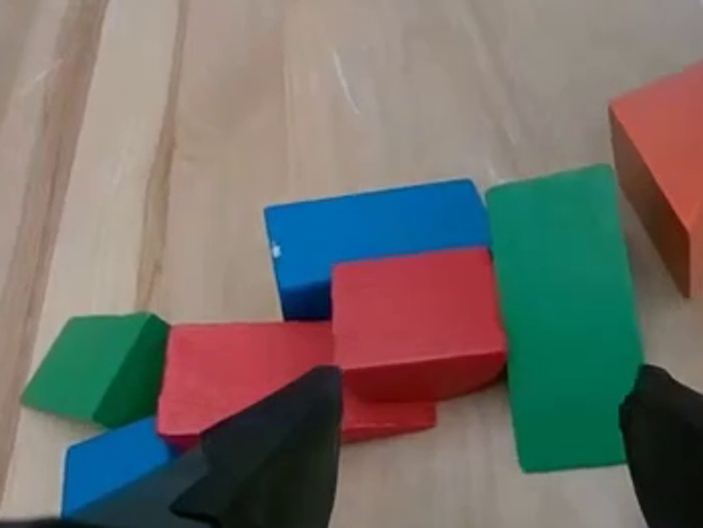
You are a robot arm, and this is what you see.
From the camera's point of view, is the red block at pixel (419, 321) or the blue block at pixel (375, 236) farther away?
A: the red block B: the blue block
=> B
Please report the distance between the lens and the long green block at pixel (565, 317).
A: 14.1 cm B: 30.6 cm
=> A
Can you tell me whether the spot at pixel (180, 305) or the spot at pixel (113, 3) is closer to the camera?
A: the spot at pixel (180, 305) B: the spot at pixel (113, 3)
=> A
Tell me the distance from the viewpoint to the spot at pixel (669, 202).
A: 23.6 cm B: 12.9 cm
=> B
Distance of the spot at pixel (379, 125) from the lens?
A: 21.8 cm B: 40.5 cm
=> A
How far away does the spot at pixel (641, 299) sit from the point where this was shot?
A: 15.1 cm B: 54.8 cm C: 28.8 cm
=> A
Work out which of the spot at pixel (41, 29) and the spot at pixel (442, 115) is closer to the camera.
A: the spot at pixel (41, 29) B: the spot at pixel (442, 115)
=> B
